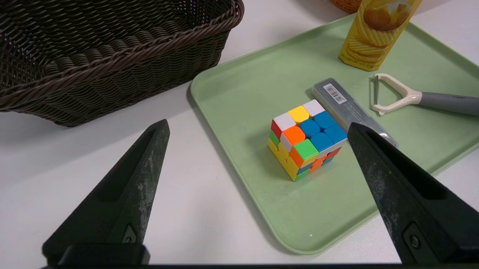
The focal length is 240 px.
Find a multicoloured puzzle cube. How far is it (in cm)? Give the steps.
Location: (308, 137)
Edges: (276, 157), (332, 118)
Apparent size = √((332 − 276)² + (157 − 118)²) = 68 px
True size ≈ 7.3 cm
Distance from the camera = focal length × true size / apparent size = 240 × 7.3 / 68 = 25.8 cm
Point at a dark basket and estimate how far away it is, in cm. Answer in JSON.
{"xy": [112, 68], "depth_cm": 23.6}
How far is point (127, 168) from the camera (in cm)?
8.6
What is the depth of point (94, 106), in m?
0.294
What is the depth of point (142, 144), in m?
0.099
